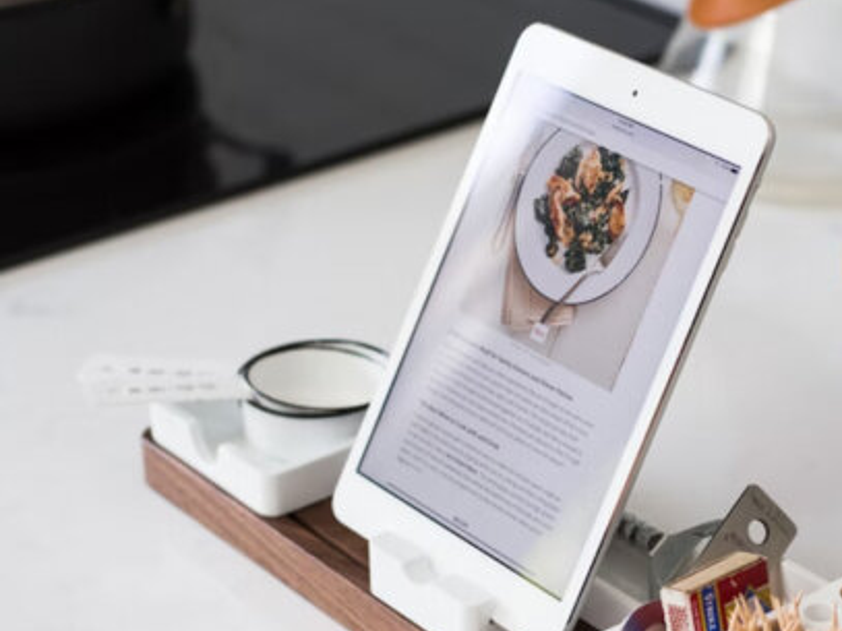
**Need to know how long the tablet at x=553, y=329 is before moving on. (Unit: inches)**
8.3

**Tell me how far into the scene the tablet at x=553, y=329 sits, measured from the camera. (Unit: inches)**
44.7

